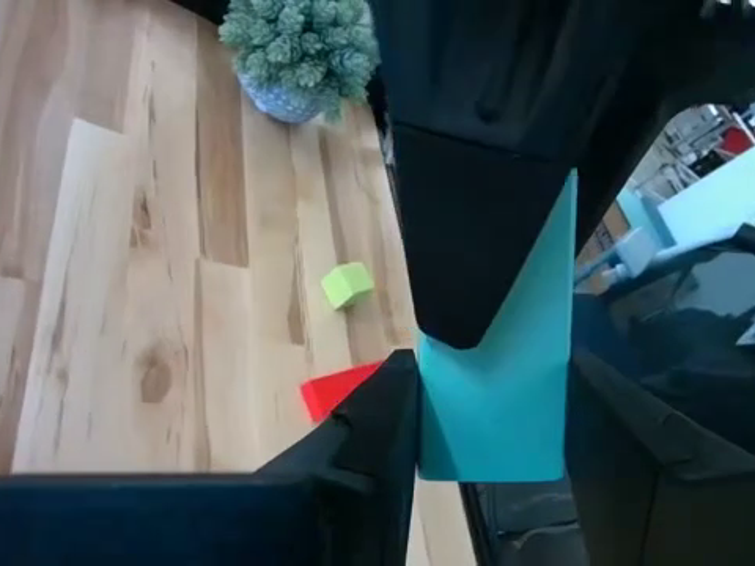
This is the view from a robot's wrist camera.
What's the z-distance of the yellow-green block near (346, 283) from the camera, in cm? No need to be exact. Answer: around 45cm
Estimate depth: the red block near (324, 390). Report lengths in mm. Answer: around 395mm
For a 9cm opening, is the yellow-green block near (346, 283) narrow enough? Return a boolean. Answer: true
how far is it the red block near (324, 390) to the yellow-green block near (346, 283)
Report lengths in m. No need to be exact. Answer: around 0.10m
